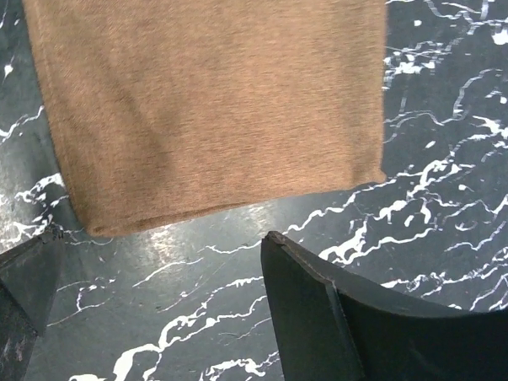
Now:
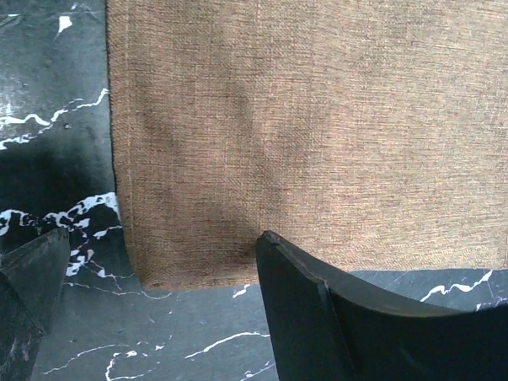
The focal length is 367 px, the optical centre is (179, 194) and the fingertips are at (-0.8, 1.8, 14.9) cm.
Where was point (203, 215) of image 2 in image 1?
[121, 179]
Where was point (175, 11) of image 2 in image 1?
[76, 52]
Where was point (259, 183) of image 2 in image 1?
[153, 151]
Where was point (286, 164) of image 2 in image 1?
[168, 135]
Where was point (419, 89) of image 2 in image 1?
[253, 74]
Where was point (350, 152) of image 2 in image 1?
[211, 121]
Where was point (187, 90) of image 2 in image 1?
[94, 100]
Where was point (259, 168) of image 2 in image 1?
[151, 141]
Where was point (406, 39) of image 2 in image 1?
[234, 43]
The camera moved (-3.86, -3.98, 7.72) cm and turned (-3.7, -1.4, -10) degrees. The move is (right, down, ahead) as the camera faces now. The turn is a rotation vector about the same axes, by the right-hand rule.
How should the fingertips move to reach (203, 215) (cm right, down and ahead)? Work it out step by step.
In image 1: (121, 179)
Lens distortion: small
With the camera's turn undone = (121, 179) rotated by (3.7, 1.4, 10) degrees = (135, 146)
Parallax in y = 146 - 215 = -69 px
Pixels from centre = 146 - 194 = -48 px
Depth = (focal length · move down - pixels from centre · move ahead) / parallax = (367 · (-3.98) - (-48) · 7.72) / (-69) = (-1460.66 - (-370.56)) / (-69) = -1090.1 / (-69) = 15.8 cm
Right of the camera = (x - centre x) · depth / focal length = (203 - 179) · 15.8 / 367 = 1.0 cm
Down from the camera = (y - centre y) · depth / focal length = (215 - 194) · 15.8 / 367 = 0.9 cm
From the fingertips = (right, down, depth) - fingertips = (1.0, 0.9, 15.8) - (-0.8, 1.8, 14.9) = (1.8, -0.9, 0.9) cm
Between the fingers? maybe
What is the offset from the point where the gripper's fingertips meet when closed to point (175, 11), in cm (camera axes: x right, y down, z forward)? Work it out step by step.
In image 1: (76, 52)
Lens distortion: small
With the camera's turn undone = (76, 52) rotated by (3.7, 1.4, 10) degrees = (112, 10)
Parallax in x = 112 - 175 = -63 px
Pixels from centre = 112 - 179 = -67 px
Depth = (focal length · move right - pixels from centre · move ahead) / parallax = (367 · (-3.86) - (-67) · 7.72) / (-63) = (-1416.62 - (-517.24)) / (-63) = -899.38 / (-63) = 14.3 cm
Right of the camera = (x - centre x) · depth / focal length = (175 - 179) · 14.3 / 367 = -0.2 cm
Down from the camera = (y - centre y) · depth / focal length = (11 - 194) · 14.3 / 367 = -7.1 cm
From the fingertips = (right, down, depth) - fingertips = (-0.2, -7.1, 14.3) - (-0.8, 1.8, 14.9) = (0.6, -8.9, -0.6) cm
Between the fingers? no
